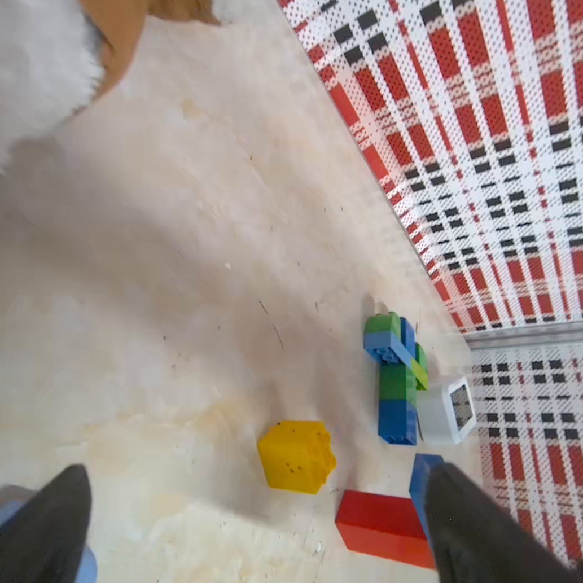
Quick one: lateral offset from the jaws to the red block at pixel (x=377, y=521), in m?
right: 0.098 m
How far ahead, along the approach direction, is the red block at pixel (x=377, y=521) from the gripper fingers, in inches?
5.0 in
